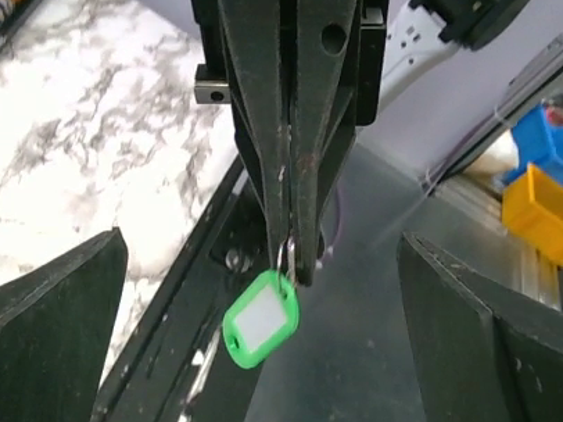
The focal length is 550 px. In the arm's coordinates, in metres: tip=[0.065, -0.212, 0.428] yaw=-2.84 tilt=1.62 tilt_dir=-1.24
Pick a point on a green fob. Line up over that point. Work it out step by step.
Green fob: pixel (260, 322)
Where the gripper would land: below the image
Offset right in the image ≈ 0.019 m
Offset up in the image ≈ 0.000 m
Image right, in the arm's axes = (cos(yaw), sin(yaw)) = (cos(-2.84), sin(-2.84)) = (-0.955, -0.297)
Image up, in the arm's axes = (-sin(yaw), cos(yaw)) = (0.297, -0.955)
Move = offset right * image right + offset up * image up = 0.019 * (-0.955, -0.297) + 0.000 * (0.297, -0.955) = (-0.018, -0.006) m
Target = tip + move = (0.065, -0.212) + (-0.018, -0.006) = (0.047, -0.218) m
Distance to move = sqrt((-0.018)^2 + (-0.006)^2) = 0.019 m
Lined up before moving (within 0.02 m)? 0.019 < 0.02, so yes
